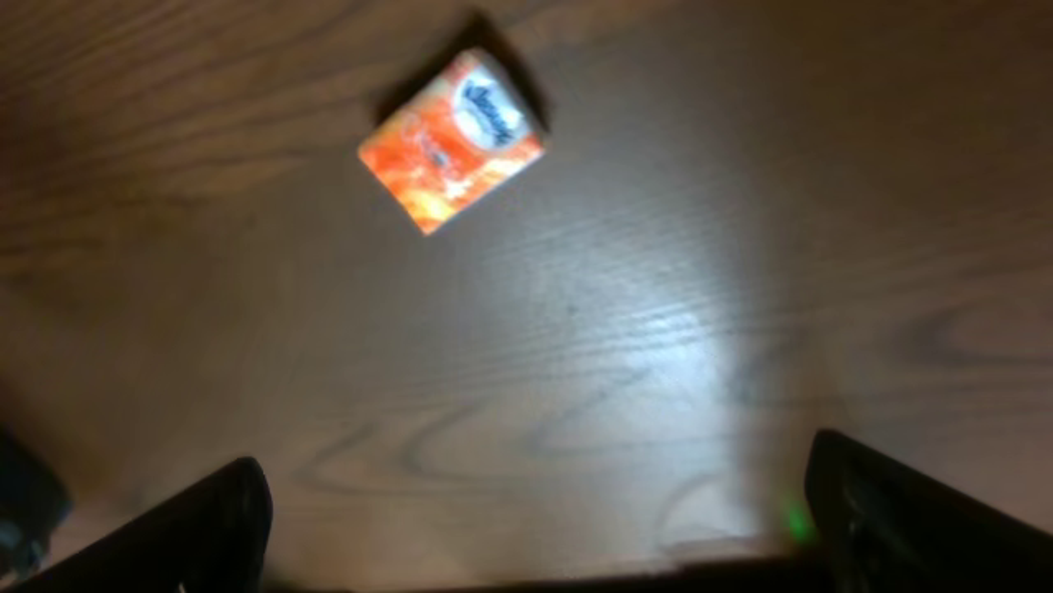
Give me the longest visible dimension of the orange foil packet. Give it in inches. Return JSON.
Answer:
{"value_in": 2.9}
In the real world, how wide is the orange foil packet? Give it in inches. Return JSON.
Answer:
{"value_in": 2.0}
Estimate how far from the lens the orange foil packet is. Give it in inches. Return JSON.
Answer:
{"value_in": 9.3}
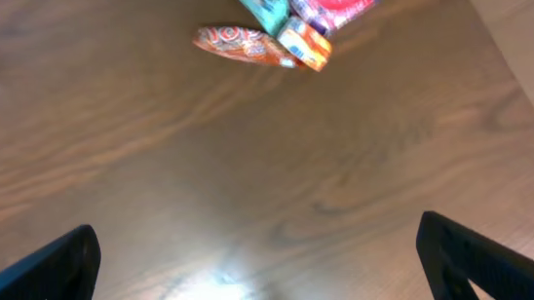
Estimate how far from the lens the orange foil packet at 240,44 is. Give it in inches. Return JSON.
Answer:
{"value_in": 18.4}
